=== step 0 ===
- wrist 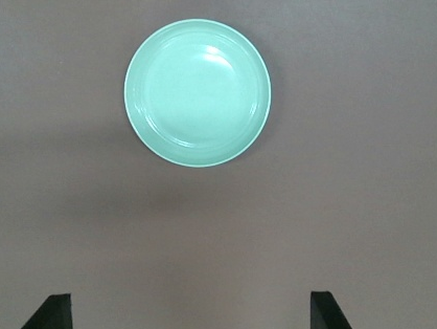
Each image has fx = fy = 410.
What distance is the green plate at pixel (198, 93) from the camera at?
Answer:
approx. 56.1 cm
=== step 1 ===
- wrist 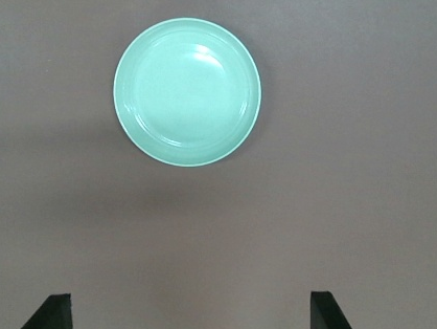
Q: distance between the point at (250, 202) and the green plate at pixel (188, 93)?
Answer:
approx. 18.4 cm
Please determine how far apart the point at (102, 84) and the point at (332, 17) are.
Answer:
approx. 32.6 cm
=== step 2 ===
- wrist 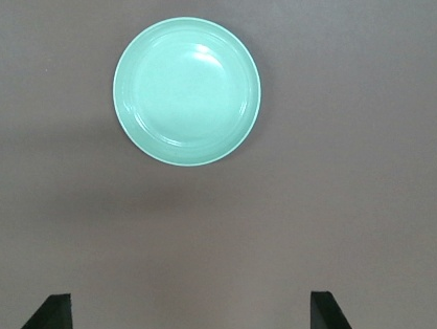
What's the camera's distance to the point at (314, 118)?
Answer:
approx. 56.8 cm
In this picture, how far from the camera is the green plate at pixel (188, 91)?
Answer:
approx. 55.9 cm
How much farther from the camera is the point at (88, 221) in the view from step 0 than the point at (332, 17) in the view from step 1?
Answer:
8.4 cm
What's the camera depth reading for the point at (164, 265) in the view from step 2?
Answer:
approx. 62.8 cm
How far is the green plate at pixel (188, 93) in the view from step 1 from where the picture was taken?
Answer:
approx. 56.0 cm
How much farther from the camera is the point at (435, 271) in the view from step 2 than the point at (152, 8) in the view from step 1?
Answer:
8.9 cm
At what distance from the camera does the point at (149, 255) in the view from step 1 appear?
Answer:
approx. 62.4 cm
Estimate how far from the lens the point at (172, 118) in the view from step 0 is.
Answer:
approx. 57.1 cm
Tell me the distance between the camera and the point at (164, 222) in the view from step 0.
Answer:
approx. 61.4 cm
